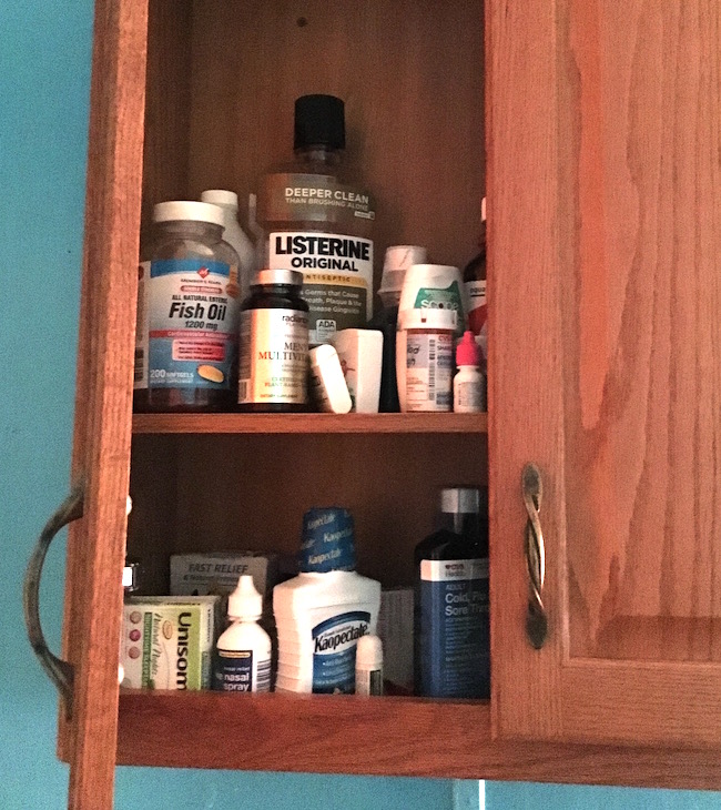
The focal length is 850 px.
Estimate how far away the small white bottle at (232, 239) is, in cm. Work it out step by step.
Edges: (204, 190), (247, 294)
Actual span ≈ 10.5 cm
Span in the image = √((247 − 204)² + (294 − 190)²) = 113 px
Depth = focal length × actual span ÷ span in the image = 850 × 10.5 ÷ 113 = 79.0 cm
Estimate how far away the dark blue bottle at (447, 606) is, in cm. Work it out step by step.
Edges: (452, 488), (451, 699)
Actual span ≈ 16.7 cm
Span in the image = √((452 − 451)² + (699 − 488)²) = 211 px
Depth = focal length × actual span ÷ span in the image = 850 × 16.7 ÷ 211 = 67.3 cm
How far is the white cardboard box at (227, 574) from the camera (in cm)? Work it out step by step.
Edges: (169, 575), (275, 575)
Actual span ≈ 9.7 cm
Span in the image = 275 − 169 = 106 px
Depth = focal length × actual span ÷ span in the image = 850 × 9.7 ÷ 106 = 77.8 cm
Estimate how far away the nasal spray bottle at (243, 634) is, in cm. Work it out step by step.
Edges: (243, 574), (243, 692)
Actual span ≈ 9.4 cm
Span in the image = 692 − 574 = 118 px
Depth = focal length × actual span ÷ span in the image = 850 × 9.4 ÷ 118 = 67.7 cm
